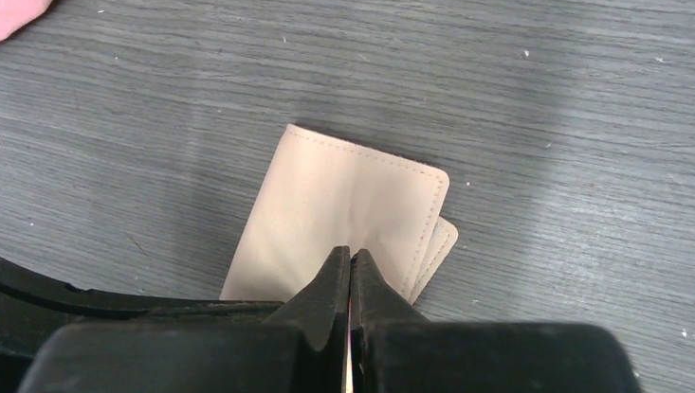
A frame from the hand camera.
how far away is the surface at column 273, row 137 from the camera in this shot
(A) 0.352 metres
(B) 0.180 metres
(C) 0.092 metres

(B)

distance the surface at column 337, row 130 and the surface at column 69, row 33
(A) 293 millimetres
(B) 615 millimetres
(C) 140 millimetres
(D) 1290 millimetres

(C)

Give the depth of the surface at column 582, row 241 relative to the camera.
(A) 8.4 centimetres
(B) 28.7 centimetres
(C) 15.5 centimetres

(C)

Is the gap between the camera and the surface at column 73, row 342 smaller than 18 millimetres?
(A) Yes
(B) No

(B)

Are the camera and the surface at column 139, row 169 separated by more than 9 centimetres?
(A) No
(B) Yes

(B)

